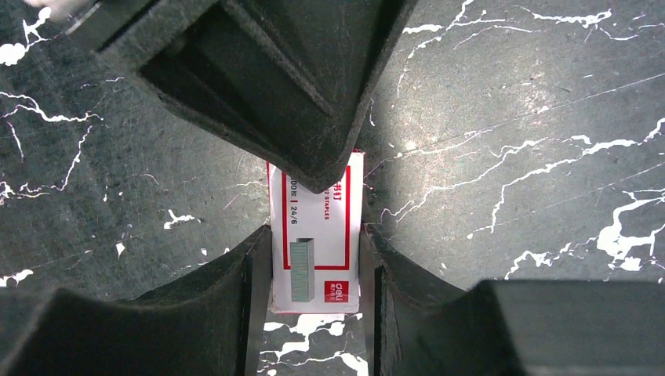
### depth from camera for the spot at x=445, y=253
Estimated at 6.0 in.

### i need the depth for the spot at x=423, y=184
5.7 in or so.

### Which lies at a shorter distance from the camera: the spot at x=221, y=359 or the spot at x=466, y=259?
The spot at x=221, y=359 is closer.

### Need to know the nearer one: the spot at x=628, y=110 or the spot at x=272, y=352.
The spot at x=628, y=110 is closest.

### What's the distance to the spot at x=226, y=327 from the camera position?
It's about 3.0 in away.

